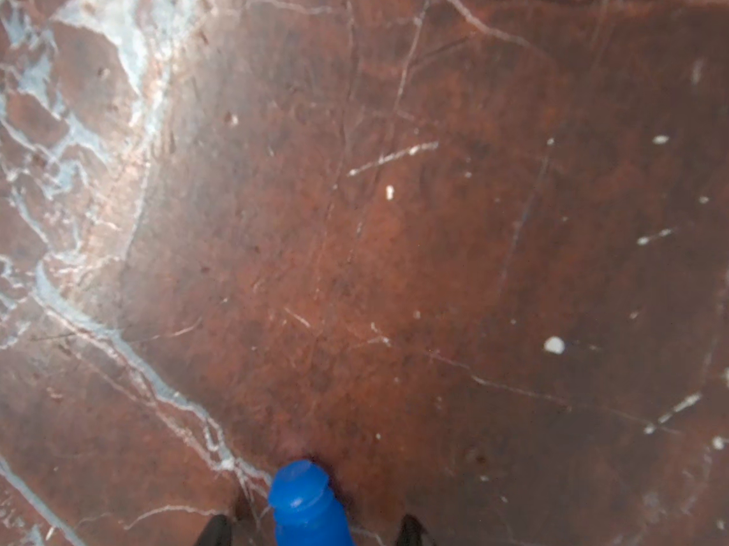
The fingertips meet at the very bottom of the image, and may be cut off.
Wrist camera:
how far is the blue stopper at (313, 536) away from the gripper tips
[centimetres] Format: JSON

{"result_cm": 0.8}

